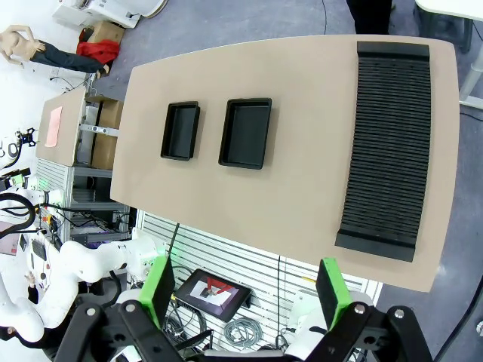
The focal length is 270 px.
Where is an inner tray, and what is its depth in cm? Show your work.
Pixel: (245, 130)
Edge pixels: (240, 167), (250, 99)
Size in pixels = √((250 - 240)² + (167 - 99)²) = 69 px
Real size ≈ 19.0 cm
Distance = focal length × real size / size in pixels = 270 × 19.0 / 69 = 74.3 cm
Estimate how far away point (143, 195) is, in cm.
97.0
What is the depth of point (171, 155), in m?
0.893
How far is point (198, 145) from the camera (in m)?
0.834
